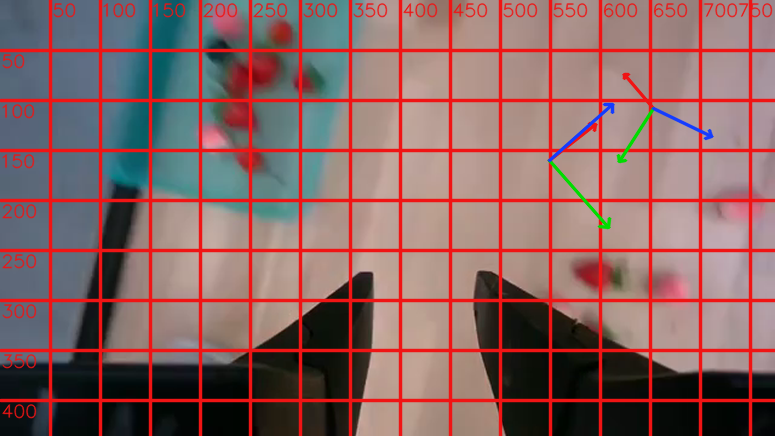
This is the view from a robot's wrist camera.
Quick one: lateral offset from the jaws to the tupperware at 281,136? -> About 4.9 in to the left, I think.
